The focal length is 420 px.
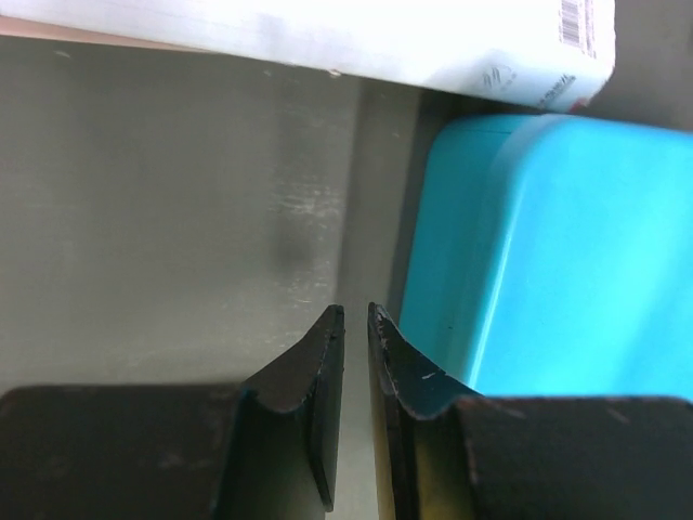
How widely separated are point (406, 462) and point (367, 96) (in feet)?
0.444

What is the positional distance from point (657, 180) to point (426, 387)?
12.6 centimetres

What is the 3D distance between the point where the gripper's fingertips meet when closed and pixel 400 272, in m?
0.049

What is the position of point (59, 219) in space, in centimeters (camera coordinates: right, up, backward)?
(-9.0, 1.3, -12.9)

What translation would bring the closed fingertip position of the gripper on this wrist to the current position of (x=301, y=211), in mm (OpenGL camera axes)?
(-20, 38, -12)

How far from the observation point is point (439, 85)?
0.141 m

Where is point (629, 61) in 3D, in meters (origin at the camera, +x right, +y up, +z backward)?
(0.140, 0.100, -0.210)

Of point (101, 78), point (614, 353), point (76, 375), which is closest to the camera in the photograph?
point (101, 78)

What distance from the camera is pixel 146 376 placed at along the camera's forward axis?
156 mm

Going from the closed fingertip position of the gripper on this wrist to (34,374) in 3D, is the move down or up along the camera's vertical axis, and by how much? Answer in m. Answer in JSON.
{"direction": "down", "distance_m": 0.019}

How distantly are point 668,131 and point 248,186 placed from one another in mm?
147

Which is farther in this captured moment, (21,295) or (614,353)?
(614,353)

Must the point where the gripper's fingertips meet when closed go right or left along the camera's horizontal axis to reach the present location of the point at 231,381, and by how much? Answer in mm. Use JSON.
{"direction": "left", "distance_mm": 50}

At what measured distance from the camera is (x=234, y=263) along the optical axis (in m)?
0.157

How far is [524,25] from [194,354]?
16.5 centimetres

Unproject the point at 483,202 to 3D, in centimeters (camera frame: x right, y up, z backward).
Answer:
(4.2, 1.9, -13.5)

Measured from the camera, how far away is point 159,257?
0.145m

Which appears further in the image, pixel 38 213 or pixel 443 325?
pixel 443 325

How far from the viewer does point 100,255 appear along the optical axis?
137 mm

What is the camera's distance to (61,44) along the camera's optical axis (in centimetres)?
11.6

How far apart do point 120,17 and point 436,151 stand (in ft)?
0.381

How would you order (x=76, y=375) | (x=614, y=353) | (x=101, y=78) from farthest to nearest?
1. (x=614, y=353)
2. (x=76, y=375)
3. (x=101, y=78)

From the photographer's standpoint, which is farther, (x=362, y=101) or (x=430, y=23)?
(x=362, y=101)

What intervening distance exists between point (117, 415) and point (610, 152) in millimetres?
148

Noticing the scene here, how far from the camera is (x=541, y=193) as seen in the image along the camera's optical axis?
12.7cm

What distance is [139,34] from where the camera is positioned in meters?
0.105

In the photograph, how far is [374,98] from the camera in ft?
0.523
